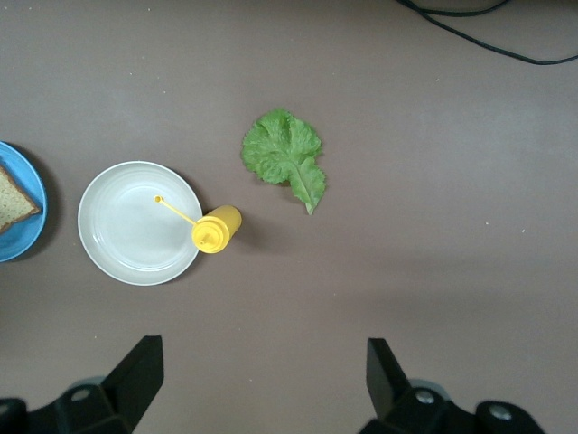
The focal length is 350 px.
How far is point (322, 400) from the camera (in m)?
0.62
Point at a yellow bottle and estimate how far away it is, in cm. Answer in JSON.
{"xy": [218, 227], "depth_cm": 42.5}
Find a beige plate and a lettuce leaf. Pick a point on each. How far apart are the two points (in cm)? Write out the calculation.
Beige plate: pixel (108, 254), depth ≈ 56.8 cm
Lettuce leaf: pixel (284, 156), depth ≈ 54.9 cm
Offset in the image plane ≈ 32.8 cm
Depth offset = 56.8 − 54.9 = 1.9 cm
Distance = √(offset in the image plane² + depth offset²) = √(32.8² + 1.9²) = 32.9 cm
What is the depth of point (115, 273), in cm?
56.5
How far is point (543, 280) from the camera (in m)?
0.60
